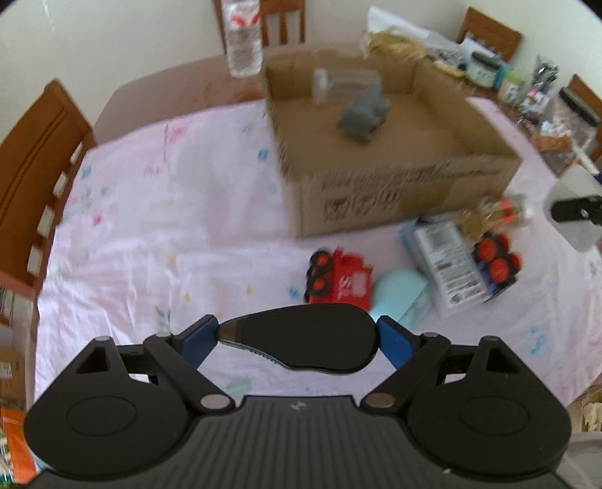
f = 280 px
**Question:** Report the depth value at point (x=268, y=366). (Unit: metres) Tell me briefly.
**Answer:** Roughly 0.200 m from the viewpoint.

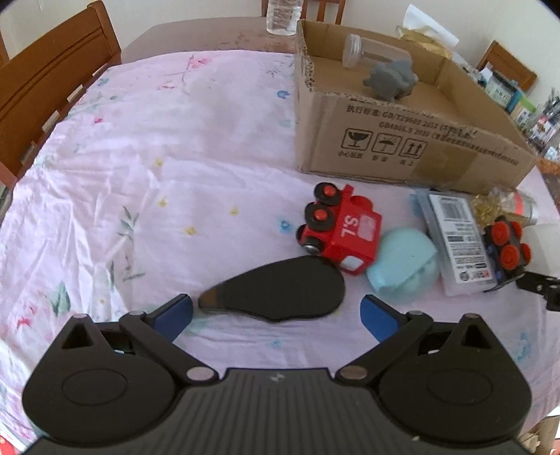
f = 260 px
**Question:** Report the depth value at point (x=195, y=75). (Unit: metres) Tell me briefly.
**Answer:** Roughly 0.276 m from the viewpoint.

